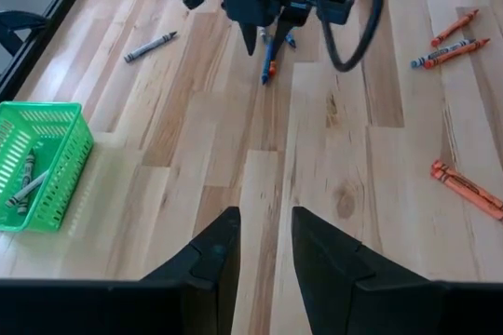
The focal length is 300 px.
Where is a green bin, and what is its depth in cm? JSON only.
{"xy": [41, 127], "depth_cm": 38.1}
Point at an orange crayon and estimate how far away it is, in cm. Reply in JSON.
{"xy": [464, 21], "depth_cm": 40.0}
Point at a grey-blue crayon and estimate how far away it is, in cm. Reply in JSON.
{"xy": [168, 37], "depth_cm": 46.2}
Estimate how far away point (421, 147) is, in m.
0.329
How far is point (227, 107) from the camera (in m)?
0.388
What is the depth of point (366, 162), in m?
0.328
